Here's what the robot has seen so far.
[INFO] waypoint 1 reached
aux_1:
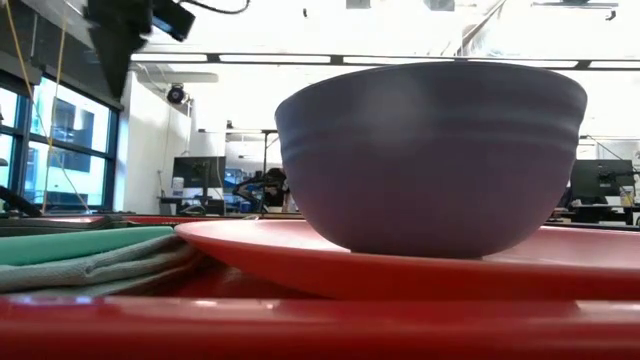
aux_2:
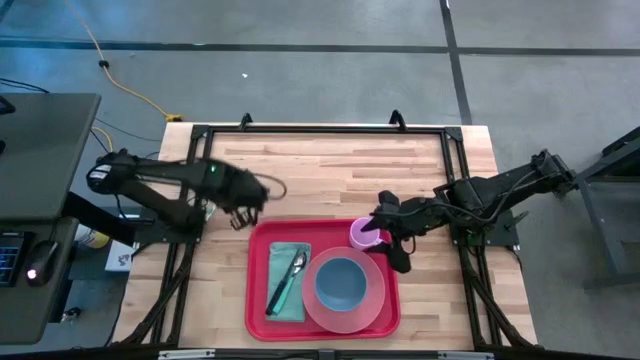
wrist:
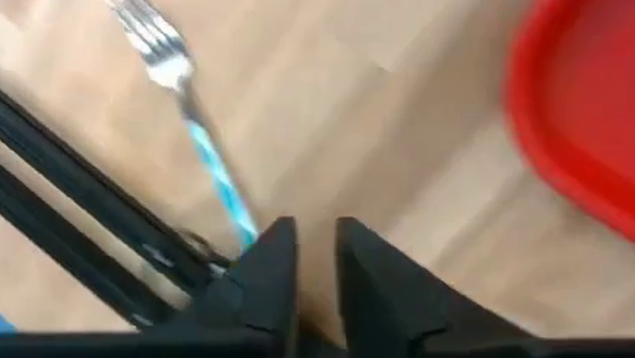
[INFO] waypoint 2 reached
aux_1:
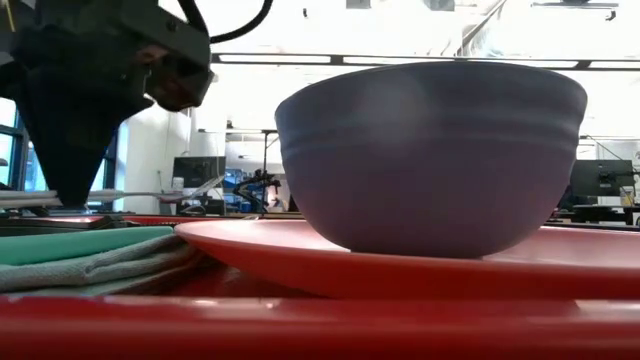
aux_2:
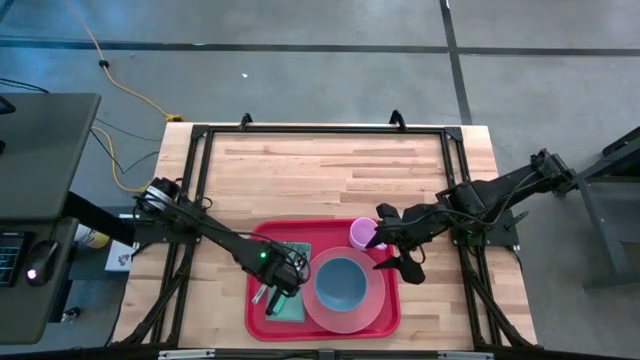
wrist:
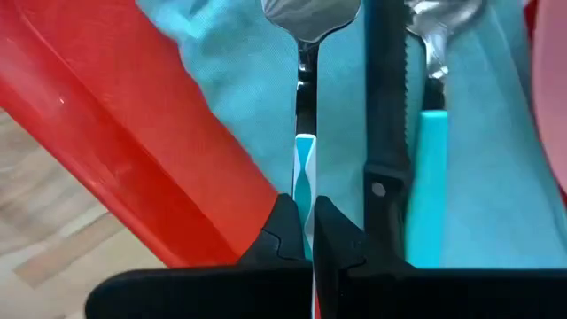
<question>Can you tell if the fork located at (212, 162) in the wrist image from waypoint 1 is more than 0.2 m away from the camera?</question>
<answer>yes</answer>
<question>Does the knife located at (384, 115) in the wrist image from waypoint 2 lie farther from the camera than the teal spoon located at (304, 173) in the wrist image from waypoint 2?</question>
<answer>yes</answer>
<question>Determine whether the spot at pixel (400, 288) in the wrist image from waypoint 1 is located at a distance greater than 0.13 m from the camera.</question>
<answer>no</answer>
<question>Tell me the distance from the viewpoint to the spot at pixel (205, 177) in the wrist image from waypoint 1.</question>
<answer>0.311 m</answer>
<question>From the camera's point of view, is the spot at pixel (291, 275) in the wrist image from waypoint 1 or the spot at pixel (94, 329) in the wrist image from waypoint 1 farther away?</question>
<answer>the spot at pixel (94, 329) in the wrist image from waypoint 1</answer>
